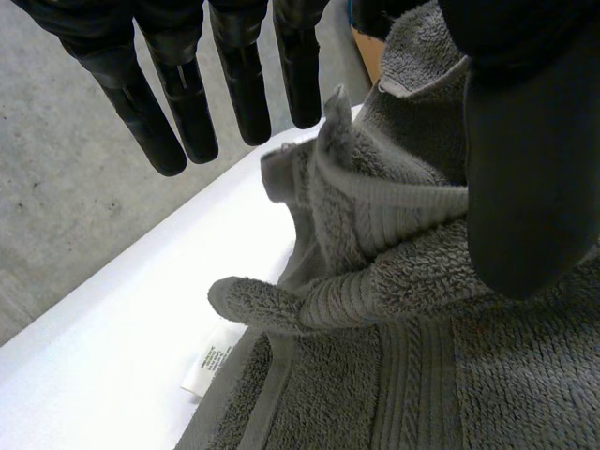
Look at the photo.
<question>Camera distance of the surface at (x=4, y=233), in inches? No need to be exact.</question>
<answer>21 inches</answer>
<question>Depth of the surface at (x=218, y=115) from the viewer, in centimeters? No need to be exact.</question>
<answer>85 centimeters</answer>
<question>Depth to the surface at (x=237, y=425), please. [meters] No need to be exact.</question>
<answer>0.17 meters</answer>
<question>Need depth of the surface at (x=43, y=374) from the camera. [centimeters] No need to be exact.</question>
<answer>36 centimeters</answer>
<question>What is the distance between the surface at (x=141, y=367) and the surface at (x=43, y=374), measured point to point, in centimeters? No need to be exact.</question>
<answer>16 centimeters</answer>
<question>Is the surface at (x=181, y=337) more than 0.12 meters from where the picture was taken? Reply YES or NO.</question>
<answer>YES</answer>
